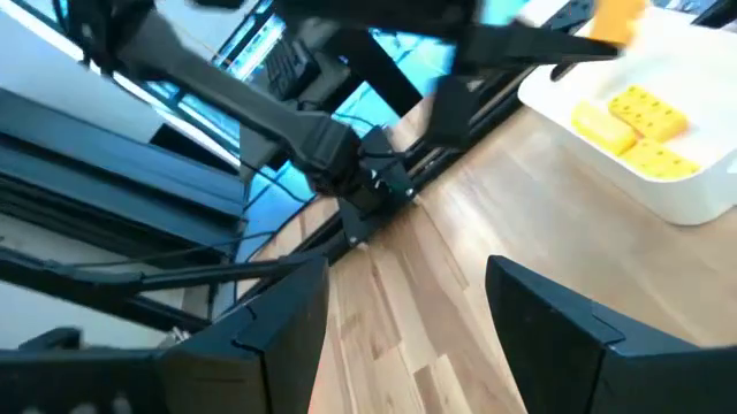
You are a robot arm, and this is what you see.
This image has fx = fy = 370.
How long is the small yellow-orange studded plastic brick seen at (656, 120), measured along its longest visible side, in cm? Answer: 6.6 centimetres.
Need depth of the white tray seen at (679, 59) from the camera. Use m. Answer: 0.354 metres.
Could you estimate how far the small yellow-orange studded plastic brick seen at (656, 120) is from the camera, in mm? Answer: 333 millimetres.
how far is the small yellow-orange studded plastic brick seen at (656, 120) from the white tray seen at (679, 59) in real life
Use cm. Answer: 7.7 centimetres.
